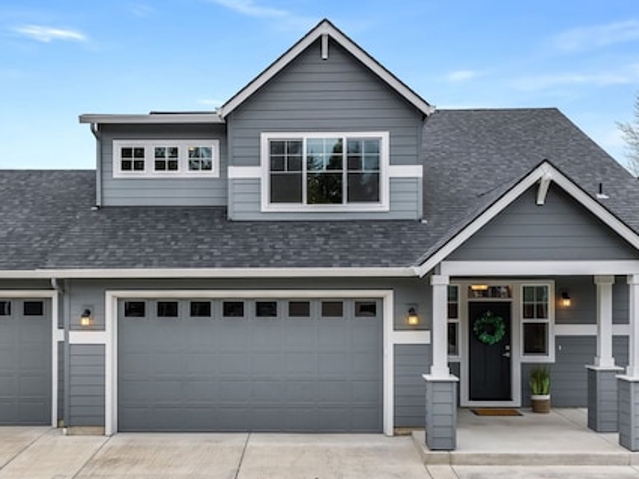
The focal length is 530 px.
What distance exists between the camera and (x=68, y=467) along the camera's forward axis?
7.11m

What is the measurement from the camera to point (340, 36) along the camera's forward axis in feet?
34.1

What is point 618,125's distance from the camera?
88.6 feet

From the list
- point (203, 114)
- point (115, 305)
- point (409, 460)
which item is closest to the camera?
point (409, 460)

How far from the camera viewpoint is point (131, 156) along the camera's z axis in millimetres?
10786

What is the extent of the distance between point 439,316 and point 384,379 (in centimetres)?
171

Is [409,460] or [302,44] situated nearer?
[409,460]

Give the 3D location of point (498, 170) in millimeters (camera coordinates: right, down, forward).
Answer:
(3849, -1466, 11894)

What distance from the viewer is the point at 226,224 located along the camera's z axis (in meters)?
10.1

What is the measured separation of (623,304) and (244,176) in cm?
796

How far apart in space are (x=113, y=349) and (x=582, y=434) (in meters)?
7.94

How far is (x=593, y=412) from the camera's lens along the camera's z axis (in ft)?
29.5

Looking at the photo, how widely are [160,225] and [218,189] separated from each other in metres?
1.45

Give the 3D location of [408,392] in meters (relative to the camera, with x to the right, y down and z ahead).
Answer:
(1.49, 2.61, 8.90)

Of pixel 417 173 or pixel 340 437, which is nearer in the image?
pixel 340 437

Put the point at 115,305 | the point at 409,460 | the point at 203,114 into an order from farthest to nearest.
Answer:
1. the point at 203,114
2. the point at 115,305
3. the point at 409,460

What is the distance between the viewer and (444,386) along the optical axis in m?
7.71

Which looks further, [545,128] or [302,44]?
[545,128]

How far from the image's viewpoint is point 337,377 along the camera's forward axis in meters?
9.07

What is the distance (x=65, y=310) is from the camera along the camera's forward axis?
8.83 meters

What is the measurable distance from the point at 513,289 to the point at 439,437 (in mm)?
4045

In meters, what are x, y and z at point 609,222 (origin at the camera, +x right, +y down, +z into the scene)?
(4.19, -0.22, 7.98)

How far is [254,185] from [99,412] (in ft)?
16.3
